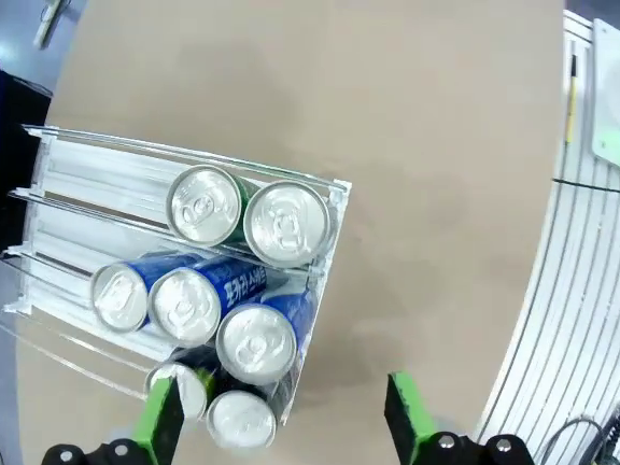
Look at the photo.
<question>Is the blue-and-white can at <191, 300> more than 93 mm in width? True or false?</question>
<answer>False.</answer>
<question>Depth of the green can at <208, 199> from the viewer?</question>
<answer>237 mm.</answer>
